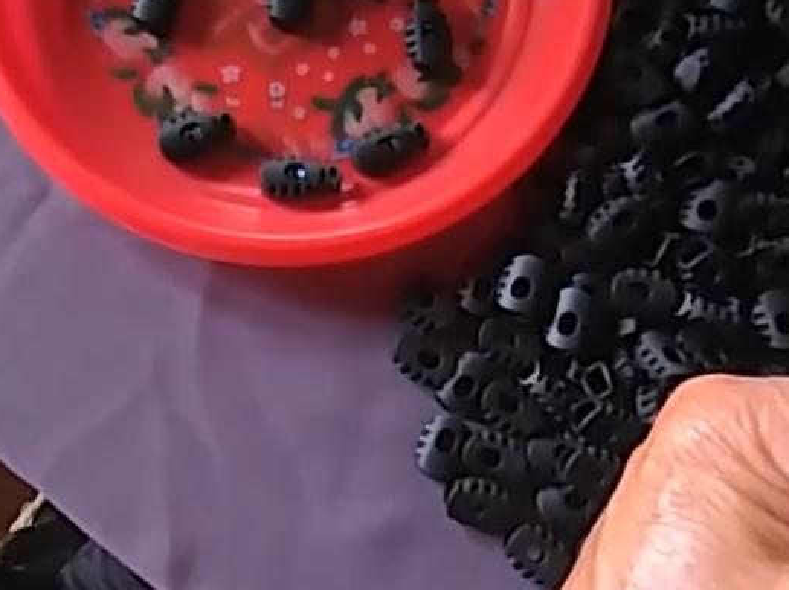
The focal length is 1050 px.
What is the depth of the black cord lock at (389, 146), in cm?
38.3
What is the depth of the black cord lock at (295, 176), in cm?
38.1
